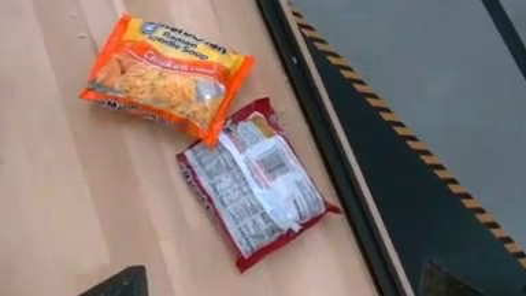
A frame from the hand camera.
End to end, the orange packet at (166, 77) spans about 14.3 centimetres.
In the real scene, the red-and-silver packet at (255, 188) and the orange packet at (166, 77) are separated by 13.8 centimetres, point to point.
